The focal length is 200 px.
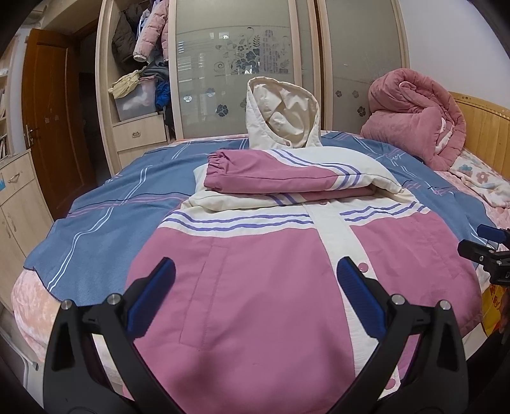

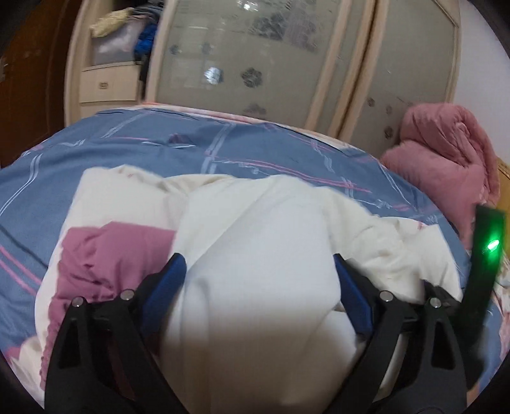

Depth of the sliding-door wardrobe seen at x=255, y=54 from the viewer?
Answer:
From where the picture was taken, the sliding-door wardrobe seen at x=255, y=54 is about 67.0 cm away.
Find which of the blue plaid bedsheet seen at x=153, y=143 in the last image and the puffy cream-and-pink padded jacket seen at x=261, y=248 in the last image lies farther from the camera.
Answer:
Comparing the blue plaid bedsheet seen at x=153, y=143 in the last image with the puffy cream-and-pink padded jacket seen at x=261, y=248 in the last image, the object at greater depth is the blue plaid bedsheet.
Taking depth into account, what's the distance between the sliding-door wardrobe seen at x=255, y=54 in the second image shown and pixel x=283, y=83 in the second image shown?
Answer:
The sliding-door wardrobe seen at x=255, y=54 in the second image shown and pixel x=283, y=83 in the second image shown sit about 18.9 cm from each other.
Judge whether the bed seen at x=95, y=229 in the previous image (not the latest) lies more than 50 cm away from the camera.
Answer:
no
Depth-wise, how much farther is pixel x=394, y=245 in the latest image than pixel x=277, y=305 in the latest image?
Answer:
The extra depth of pixel x=394, y=245 in the latest image over pixel x=277, y=305 in the latest image is 7.0 cm.
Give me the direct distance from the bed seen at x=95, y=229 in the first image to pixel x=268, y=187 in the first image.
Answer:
Taking depth into account, the bed seen at x=95, y=229 in the first image and pixel x=268, y=187 in the first image are 35.6 cm apart.
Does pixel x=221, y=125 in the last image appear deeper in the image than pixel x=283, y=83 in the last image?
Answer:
no
